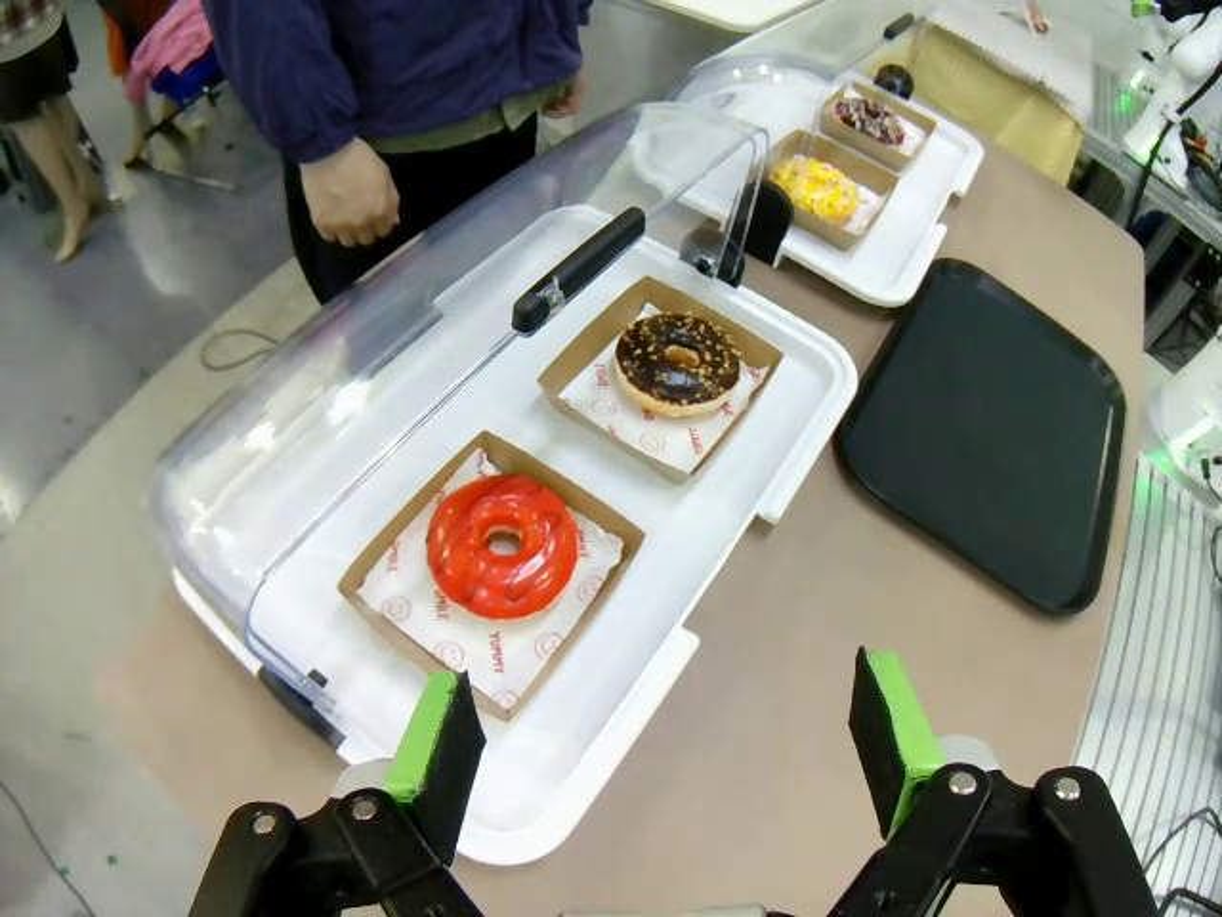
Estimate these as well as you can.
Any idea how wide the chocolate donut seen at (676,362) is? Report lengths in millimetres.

About 95mm

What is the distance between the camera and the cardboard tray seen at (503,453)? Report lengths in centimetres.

About 44.9cm

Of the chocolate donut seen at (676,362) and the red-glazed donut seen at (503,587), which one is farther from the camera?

The chocolate donut

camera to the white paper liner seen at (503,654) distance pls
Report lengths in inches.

About 15.9in

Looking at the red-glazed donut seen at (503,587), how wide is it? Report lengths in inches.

About 3.5in

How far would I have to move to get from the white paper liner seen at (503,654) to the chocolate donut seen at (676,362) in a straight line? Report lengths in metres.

About 0.244m

